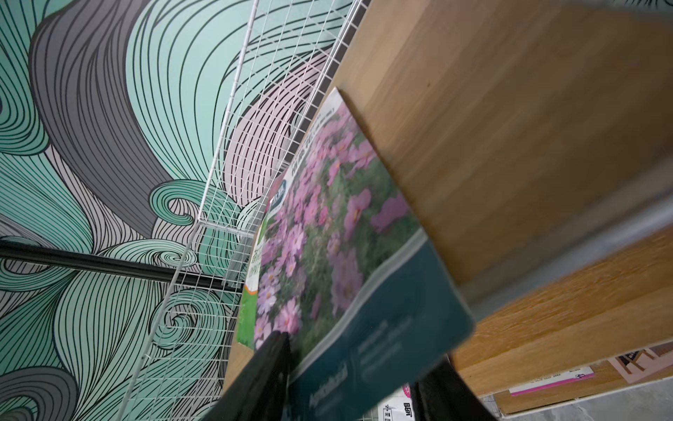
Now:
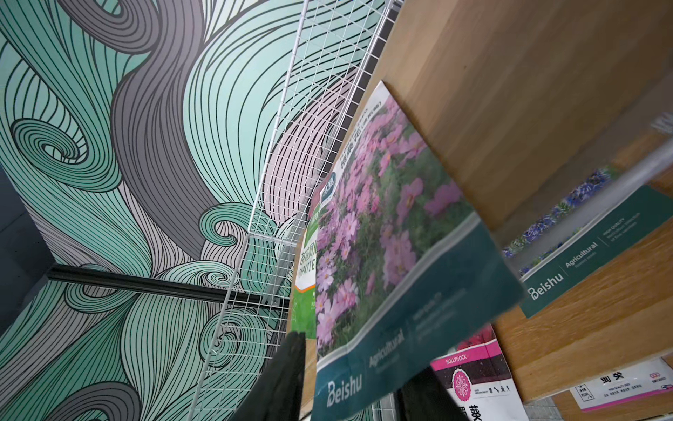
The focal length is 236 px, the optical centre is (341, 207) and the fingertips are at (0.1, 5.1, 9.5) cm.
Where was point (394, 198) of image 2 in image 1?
[342, 211]
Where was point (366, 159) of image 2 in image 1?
[316, 167]
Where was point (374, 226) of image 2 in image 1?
[321, 240]
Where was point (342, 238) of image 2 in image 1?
[288, 252]
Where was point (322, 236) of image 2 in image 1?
[267, 249]
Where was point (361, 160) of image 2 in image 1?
[311, 168]
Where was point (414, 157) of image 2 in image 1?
[363, 166]
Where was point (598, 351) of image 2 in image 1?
[529, 360]
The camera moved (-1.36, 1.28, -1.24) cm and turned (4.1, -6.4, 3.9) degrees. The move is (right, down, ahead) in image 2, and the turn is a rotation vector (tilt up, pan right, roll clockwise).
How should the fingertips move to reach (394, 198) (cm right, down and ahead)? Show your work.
Match in image 1: (342, 211)
Lens distortion: small
Corrected for the turn = (342, 211) rotated by (-4.1, 6.4, -3.9) degrees = (369, 227)
Shift in y = 227 - 198 = 29 px
Pixels from centre = 227 - 207 = 20 px
Depth = (focal length * move down - pixels from centre * move ahead) / shift = (236 * 1.28 - 20 * (-1.24)) / 29 = (302.08 - (-24.8)) / 29 = 326.88 / 29 = 11.3 cm
Right of the camera = (x - centre x) * depth / focal length = (394 - 341) * 11.3 / 236 = 2.5 cm
Down from the camera = (y - centre y) * depth / focal length = (198 - 207) * 11.3 / 236 = -0.4 cm
From the fingertips = (right, down, depth) - fingertips = (2.5, -0.4, 11.3) - (0.1, 5.1, 9.5) = (2.4, -5.5, 1.8) cm
Between the fingers? no
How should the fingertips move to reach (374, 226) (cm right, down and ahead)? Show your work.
Match in image 1: (321, 240)
Lens distortion: small
Corrected for the turn = (321, 240) rotated by (-4.1, 6.4, -3.9) degrees = (350, 258)
Shift in y = 258 - 226 = 32 px
Pixels from centre = 258 - 207 = 51 px
Depth = (focal length * move down - pixels from centre * move ahead) / shift = (236 * 1.28 - 51 * (-1.24)) / 32 = (302.08 - (-63.24)) / 32 = 365.32 / 32 = 11.4 cm
Right of the camera = (x - centre x) * depth / focal length = (374 - 341) * 11.4 / 236 = 1.6 cm
Down from the camera = (y - centre y) * depth / focal length = (226 - 207) * 11.4 / 236 = 0.9 cm
From the fingertips = (right, down, depth) - fingertips = (1.6, 0.9, 11.4) - (0.1, 5.1, 9.5) = (1.5, -4.2, 1.9) cm
Between the fingers? no
